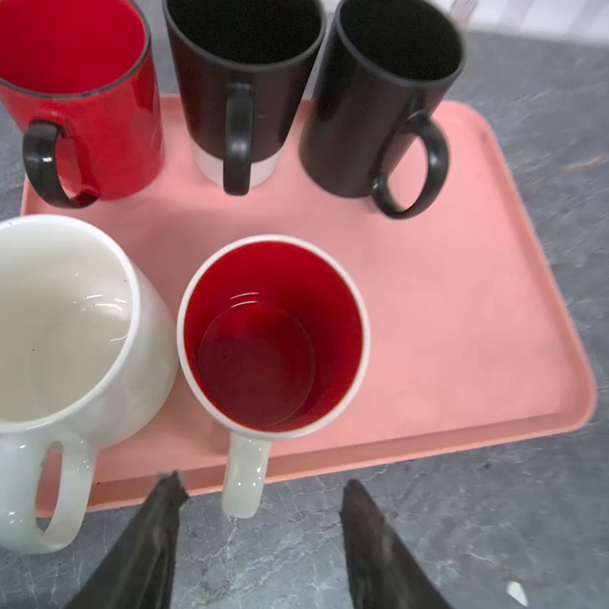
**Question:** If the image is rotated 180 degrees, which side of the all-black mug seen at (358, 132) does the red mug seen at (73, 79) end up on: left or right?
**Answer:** right

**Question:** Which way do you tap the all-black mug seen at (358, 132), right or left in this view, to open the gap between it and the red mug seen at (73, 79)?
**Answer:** right

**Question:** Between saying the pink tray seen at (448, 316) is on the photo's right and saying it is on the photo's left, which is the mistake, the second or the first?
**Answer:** the second

